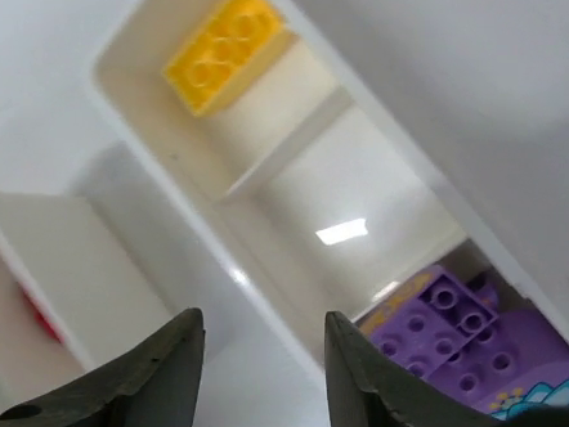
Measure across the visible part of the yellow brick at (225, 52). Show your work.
Actual size ≈ 3.8 cm
Edges: (199, 26), (253, 80)
Size in the image = √((253 - 199)² + (80 - 26)²) = 76 px
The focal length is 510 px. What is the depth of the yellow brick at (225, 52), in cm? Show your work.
Depth = focal length × actual size / size in the image = 510 × 3.8 / 76 = 25.5 cm
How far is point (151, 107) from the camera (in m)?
0.257
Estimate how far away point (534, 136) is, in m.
0.234
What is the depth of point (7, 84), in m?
0.336
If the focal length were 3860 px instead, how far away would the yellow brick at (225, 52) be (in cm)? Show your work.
Depth = focal length × actual size / size in the image = 3860 × 3.8 / 76 = 193.0 cm
